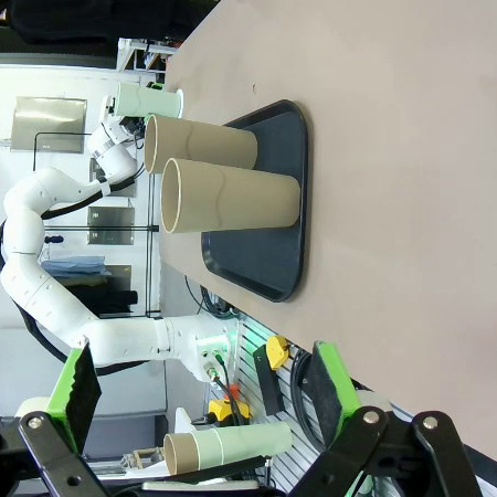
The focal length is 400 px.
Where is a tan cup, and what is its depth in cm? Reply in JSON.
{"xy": [171, 137], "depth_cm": 55.2}
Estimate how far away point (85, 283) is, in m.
4.07
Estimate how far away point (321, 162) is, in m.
0.44
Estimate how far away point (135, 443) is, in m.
4.85
